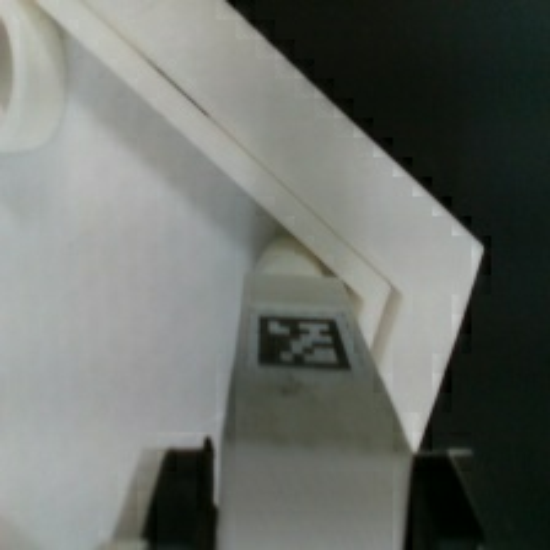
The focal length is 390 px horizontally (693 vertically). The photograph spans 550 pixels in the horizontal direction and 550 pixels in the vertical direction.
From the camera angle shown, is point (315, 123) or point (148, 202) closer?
point (315, 123)

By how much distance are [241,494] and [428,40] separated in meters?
0.13

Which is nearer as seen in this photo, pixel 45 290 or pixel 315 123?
pixel 315 123

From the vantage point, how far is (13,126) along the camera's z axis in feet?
0.41

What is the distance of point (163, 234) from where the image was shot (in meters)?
0.16

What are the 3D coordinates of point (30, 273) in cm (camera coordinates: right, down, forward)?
(-10.1, 0.1, 15.8)

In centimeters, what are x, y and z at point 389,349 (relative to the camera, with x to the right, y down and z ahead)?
(3.8, 1.6, 13.5)

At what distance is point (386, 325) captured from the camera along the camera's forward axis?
0.13 meters

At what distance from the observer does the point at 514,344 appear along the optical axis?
0.16 metres

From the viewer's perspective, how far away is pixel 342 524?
0.06 metres

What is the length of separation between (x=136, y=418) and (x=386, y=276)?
0.11 meters

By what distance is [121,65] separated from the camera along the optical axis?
0.12 m

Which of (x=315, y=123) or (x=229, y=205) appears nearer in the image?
(x=315, y=123)

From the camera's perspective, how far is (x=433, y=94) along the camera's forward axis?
15.1 centimetres

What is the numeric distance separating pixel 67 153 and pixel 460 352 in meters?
0.16

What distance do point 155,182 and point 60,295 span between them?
0.157ft

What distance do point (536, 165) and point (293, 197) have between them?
10.0 cm

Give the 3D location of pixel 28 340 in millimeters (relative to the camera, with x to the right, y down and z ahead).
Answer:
(-104, 16, 161)

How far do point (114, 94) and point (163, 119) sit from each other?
0.02 meters

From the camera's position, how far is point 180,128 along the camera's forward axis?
12.6 cm

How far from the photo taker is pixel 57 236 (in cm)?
15.6
